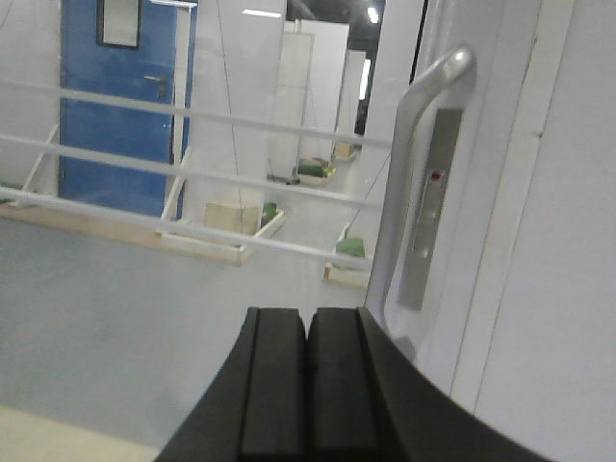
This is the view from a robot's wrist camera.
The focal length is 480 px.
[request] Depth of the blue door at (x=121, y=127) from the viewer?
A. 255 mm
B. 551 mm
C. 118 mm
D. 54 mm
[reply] B.
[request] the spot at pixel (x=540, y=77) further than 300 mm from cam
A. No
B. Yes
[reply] B.
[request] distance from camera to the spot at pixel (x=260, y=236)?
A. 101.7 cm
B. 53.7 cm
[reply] B.
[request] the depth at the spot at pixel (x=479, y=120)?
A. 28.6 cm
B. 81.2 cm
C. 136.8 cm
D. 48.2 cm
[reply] D.
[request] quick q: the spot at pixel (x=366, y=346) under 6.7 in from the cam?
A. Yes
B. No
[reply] A.
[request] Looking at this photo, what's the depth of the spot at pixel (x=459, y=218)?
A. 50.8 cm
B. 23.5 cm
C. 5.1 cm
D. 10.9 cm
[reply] A.
